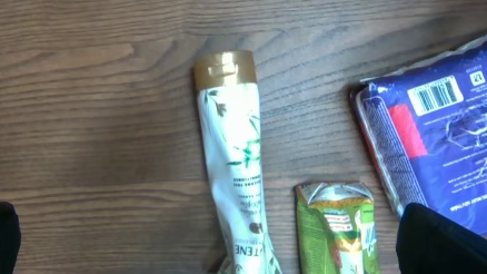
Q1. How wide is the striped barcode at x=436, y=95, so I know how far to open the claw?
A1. 0.018 meters

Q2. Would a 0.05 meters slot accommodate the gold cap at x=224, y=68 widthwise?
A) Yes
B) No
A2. A) Yes

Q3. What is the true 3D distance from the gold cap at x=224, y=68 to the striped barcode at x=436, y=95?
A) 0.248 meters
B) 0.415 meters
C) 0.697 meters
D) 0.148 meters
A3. D) 0.148 meters

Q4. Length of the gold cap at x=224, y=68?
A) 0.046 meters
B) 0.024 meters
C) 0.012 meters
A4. A) 0.046 meters

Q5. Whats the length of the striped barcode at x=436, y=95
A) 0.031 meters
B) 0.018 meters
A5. A) 0.031 meters

